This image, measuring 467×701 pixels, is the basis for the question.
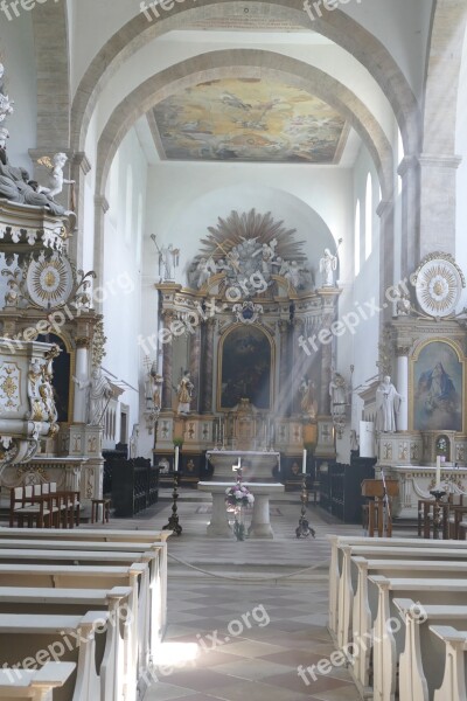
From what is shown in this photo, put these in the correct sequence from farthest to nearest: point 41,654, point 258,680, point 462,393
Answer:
1. point 462,393
2. point 258,680
3. point 41,654

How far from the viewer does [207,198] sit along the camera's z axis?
2766 centimetres

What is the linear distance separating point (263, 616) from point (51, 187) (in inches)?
167

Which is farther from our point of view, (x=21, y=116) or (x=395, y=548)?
(x=21, y=116)

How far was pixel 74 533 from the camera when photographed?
7.17 m

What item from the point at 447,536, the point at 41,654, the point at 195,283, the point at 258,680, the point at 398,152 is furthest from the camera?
the point at 195,283

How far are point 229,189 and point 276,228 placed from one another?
6.42 ft

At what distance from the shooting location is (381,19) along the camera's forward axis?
1619cm

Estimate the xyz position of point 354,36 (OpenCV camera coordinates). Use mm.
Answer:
(2115, -5487, 16281)

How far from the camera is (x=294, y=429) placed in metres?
26.7

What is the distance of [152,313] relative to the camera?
87.5ft

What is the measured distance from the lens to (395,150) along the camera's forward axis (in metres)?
19.4

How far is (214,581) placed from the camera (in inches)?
371

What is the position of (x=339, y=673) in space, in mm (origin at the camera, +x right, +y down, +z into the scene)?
(660, 2017, 5812)

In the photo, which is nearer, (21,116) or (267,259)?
(21,116)

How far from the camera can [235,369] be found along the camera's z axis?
28031 millimetres

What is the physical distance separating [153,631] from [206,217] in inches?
904

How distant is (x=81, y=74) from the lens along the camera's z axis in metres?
16.2

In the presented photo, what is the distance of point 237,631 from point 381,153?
14510 mm

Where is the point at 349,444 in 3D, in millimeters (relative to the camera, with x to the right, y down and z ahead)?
(3136, 2537, 25109)

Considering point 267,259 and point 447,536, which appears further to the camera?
point 267,259

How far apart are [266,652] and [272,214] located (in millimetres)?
22870

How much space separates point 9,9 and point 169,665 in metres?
12.2
